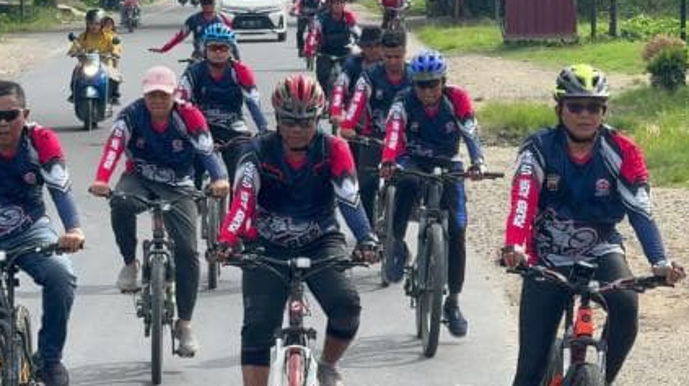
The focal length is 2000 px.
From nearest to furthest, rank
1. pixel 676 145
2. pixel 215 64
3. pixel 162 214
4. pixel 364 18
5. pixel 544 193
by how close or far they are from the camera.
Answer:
1. pixel 544 193
2. pixel 162 214
3. pixel 215 64
4. pixel 676 145
5. pixel 364 18

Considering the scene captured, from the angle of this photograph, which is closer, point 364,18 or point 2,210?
point 2,210

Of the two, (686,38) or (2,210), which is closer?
(2,210)

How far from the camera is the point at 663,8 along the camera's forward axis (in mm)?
51154

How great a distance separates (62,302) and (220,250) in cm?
116

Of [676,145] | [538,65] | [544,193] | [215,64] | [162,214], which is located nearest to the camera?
[544,193]

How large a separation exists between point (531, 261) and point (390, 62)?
5533mm

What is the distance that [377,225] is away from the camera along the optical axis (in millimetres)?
13748

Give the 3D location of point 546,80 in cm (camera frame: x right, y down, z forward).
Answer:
(344, -191, 3394)

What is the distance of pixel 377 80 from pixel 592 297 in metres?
6.08

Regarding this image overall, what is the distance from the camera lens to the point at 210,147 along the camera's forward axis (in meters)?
11.1

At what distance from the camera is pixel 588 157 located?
771cm

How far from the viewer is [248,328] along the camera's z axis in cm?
815

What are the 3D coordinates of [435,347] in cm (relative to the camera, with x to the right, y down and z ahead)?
(51, 87, 1119)

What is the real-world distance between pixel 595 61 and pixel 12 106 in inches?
1172

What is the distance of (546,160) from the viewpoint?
770cm

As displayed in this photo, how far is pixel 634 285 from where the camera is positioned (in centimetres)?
733

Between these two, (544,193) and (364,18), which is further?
(364,18)

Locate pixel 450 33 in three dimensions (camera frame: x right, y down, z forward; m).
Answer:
(2.60, -3.91, 48.97)

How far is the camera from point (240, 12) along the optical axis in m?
48.4

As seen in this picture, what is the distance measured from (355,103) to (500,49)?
30234mm

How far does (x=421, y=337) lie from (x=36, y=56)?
33340 mm

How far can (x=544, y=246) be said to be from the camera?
7.81 metres
